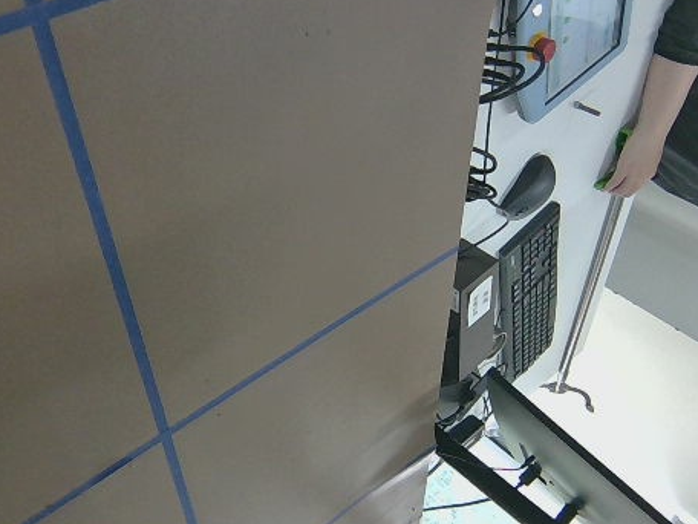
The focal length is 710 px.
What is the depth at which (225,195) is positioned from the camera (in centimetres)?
54.1

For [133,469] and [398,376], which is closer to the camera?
[133,469]

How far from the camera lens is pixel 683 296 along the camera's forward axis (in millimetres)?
2359

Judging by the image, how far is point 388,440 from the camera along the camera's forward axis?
38.88 inches

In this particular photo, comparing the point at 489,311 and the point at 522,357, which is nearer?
the point at 489,311

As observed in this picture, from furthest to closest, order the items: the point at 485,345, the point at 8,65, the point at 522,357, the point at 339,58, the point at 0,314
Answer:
the point at 522,357, the point at 485,345, the point at 339,58, the point at 0,314, the point at 8,65

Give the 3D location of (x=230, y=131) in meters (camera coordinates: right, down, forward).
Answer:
(-0.086, -0.095, 0.512)

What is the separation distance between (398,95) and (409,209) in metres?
0.138

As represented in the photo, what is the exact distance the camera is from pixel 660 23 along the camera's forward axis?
1.126 m

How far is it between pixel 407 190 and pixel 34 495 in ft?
1.421

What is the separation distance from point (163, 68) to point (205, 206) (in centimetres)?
11.8

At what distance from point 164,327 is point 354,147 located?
0.221 meters

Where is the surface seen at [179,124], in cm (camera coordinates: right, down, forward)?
(-11.5, -9.3, 47.8)

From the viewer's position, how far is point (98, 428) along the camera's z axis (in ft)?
1.885

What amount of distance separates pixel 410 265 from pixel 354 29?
309mm

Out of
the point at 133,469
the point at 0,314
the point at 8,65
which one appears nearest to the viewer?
the point at 8,65

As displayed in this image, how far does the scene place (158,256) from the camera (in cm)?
52.6

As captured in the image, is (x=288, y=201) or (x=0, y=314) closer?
(x=0, y=314)

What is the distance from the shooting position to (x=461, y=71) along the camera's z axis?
666mm

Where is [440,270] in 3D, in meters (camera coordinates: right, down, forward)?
(0.106, 0.010, 0.836)

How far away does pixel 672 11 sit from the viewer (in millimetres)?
1120

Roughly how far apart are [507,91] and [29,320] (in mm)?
570

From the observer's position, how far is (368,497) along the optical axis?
3.442ft
